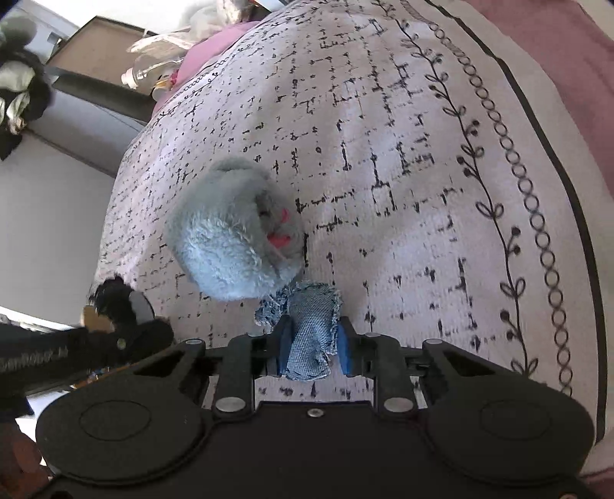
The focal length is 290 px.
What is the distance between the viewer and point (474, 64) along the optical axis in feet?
0.523

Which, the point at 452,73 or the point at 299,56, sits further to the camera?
the point at 299,56

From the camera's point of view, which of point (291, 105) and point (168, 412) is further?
point (291, 105)

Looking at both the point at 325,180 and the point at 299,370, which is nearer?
the point at 299,370

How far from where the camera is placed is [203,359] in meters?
0.082

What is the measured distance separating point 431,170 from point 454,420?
5.85 inches

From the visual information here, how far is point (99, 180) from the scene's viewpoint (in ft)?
4.195

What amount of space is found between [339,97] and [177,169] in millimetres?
261

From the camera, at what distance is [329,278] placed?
0.586ft

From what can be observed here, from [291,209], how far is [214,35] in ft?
1.950

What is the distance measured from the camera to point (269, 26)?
337 mm

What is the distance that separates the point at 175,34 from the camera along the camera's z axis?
1.640 feet

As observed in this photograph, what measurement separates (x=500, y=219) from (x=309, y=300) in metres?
0.115

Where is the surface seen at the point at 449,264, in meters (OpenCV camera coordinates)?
(0.073, 0.006, 0.143)

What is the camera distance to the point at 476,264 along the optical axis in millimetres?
136

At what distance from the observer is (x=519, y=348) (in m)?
0.113

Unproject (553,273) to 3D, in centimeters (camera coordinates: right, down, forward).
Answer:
(12.7, 1.1, 11.3)

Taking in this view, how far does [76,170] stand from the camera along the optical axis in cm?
114.2

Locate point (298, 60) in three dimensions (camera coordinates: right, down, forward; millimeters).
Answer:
(-18, -210, 262)

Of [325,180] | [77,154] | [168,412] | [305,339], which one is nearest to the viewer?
[168,412]

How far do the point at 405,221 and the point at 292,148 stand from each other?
4.51 inches

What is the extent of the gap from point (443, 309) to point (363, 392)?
0.063 metres

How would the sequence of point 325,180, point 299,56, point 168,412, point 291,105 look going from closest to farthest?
point 168,412 → point 325,180 → point 291,105 → point 299,56
